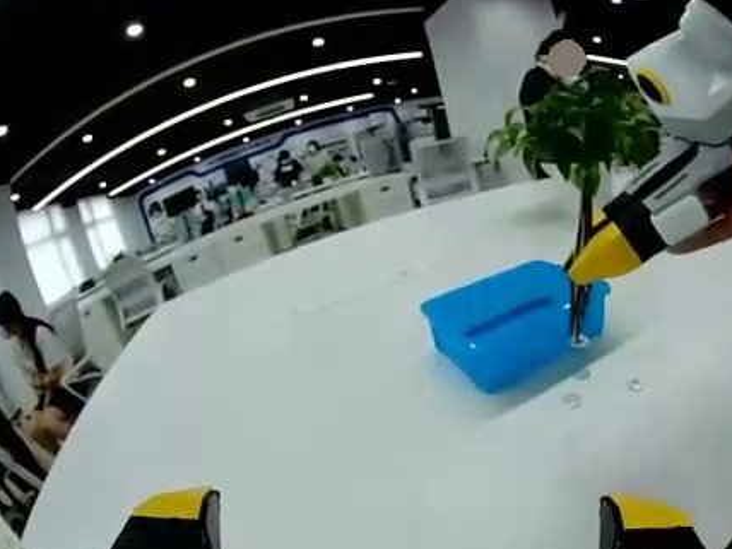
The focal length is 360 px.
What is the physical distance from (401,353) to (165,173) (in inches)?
228.23

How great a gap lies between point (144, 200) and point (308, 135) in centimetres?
280.2

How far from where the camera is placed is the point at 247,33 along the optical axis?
2880 mm

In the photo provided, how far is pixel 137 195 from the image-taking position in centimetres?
503.5

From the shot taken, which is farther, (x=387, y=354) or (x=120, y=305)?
(x=120, y=305)

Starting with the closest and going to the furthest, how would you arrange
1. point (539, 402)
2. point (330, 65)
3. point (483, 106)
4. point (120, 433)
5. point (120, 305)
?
point (539, 402) < point (120, 433) < point (120, 305) < point (483, 106) < point (330, 65)

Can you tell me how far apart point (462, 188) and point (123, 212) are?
519.6 centimetres

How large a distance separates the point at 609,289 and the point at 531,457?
0.635 ft

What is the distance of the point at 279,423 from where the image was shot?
33.6 cm

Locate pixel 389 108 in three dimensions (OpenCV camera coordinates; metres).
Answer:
(0.272, -2.451, 4.917)

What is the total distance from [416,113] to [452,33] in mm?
1978

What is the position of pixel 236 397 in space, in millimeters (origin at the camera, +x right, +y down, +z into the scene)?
(-162, 145, 404)

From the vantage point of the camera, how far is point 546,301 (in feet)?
1.300

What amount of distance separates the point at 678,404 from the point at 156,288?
9.801ft

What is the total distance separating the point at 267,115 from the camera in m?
4.739

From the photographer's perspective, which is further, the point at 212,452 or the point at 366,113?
the point at 366,113

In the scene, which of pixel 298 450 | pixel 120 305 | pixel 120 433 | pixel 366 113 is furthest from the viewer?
pixel 366 113

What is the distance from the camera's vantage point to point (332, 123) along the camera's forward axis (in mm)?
4921

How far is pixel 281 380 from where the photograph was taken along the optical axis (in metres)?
0.412

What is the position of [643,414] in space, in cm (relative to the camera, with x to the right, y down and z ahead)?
(21.3, 10.3, 20.2)

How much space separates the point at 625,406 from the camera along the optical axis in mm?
218

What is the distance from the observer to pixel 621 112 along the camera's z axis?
1.720 feet

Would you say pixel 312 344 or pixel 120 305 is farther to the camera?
pixel 120 305
